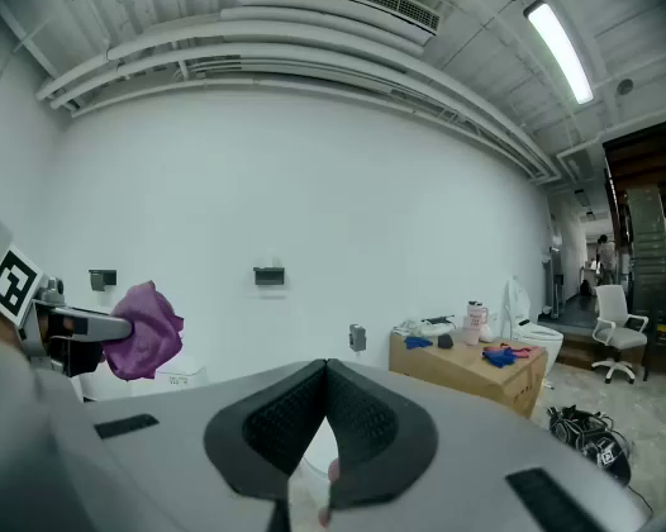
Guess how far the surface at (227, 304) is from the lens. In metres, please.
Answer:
It's roughly 0.998 metres from the lens.
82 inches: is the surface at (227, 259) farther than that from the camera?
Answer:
No.
